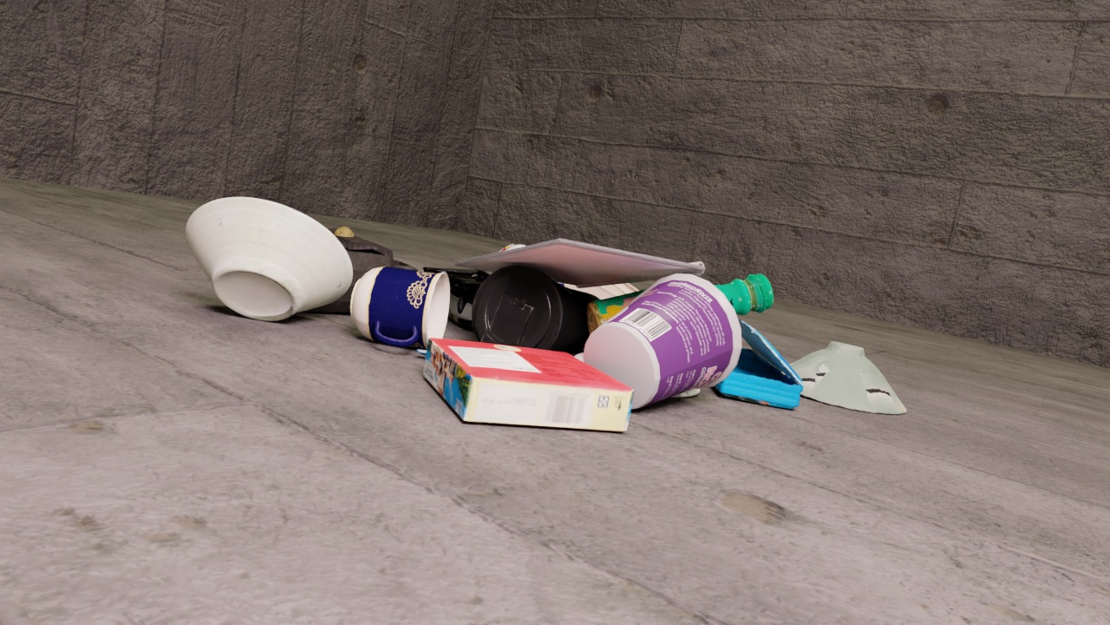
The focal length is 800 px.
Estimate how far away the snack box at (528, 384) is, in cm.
68.9
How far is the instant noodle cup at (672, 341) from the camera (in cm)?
77.4
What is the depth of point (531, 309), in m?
0.889
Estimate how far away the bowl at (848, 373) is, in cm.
102.0
